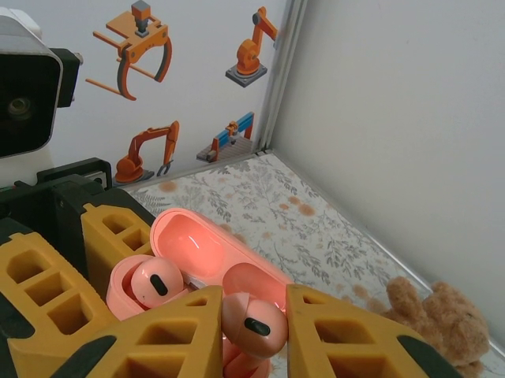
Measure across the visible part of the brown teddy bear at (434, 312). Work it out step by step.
Physical size ≈ 17.0 cm
Edge pixels: (391, 280), (485, 351)
Apparent size = √((485 − 391)² + (351 − 280)²) = 118 px
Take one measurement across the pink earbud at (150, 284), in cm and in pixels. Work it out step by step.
Physical size ≈ 1.5 cm
Edge pixels: (134, 295), (177, 267)
Apparent size = √((177 − 134)² + (295 − 267)²) = 51 px
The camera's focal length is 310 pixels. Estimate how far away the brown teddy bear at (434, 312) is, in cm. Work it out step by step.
Distance from the camera = focal length × physical size / apparent size = 310 × 17.0 / 118 = 44.7 cm
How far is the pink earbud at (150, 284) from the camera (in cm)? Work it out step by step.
Distance from the camera = focal length × physical size / apparent size = 310 × 1.5 / 51 = 9.1 cm
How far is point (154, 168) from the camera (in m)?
0.793
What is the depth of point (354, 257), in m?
0.660
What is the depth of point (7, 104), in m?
0.099
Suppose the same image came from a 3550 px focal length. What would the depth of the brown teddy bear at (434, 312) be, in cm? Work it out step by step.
Distance from the camera = focal length × physical size / apparent size = 3550 × 17.0 / 118 = 511.4 cm
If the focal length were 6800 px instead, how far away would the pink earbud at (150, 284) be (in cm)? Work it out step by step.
Distance from the camera = focal length × physical size / apparent size = 6800 × 1.5 / 51 = 200.0 cm
